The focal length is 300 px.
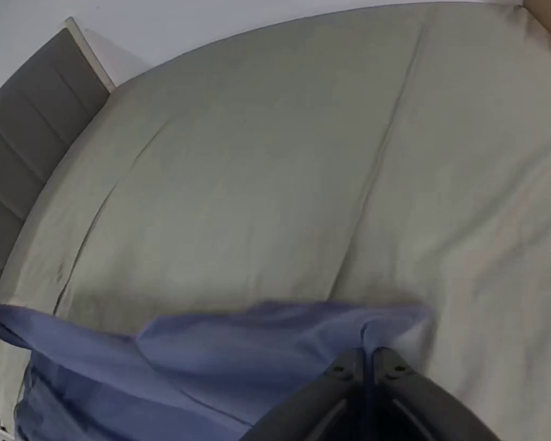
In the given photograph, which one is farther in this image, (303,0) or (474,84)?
(303,0)

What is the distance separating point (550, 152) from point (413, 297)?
10.18 inches

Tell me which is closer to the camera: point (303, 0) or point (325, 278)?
point (325, 278)

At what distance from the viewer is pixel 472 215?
0.262 meters

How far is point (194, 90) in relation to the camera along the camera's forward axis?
685 mm

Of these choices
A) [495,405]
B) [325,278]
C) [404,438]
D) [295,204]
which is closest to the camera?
[404,438]

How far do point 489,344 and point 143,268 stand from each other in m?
0.422

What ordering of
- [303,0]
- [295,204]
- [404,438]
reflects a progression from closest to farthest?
[404,438]
[295,204]
[303,0]

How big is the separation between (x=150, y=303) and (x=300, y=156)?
274mm

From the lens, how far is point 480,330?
8.03 inches

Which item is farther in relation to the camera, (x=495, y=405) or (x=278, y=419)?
(x=495, y=405)

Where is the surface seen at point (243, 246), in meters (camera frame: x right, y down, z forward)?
(-0.038, 0.030, 0.357)

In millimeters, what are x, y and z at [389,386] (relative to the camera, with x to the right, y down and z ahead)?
(29, 47, 72)

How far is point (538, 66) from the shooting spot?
0.346 meters

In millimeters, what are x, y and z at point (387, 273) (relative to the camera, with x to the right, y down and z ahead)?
(104, 50, 269)

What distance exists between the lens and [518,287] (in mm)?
206

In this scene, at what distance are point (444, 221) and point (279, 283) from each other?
18.1cm

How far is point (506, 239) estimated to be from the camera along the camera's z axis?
233 mm

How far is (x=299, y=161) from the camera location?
0.400 meters

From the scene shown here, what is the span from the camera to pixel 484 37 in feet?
1.450

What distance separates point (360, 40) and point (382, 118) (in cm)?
29.7

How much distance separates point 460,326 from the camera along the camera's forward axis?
214 mm

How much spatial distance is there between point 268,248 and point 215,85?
0.481 m
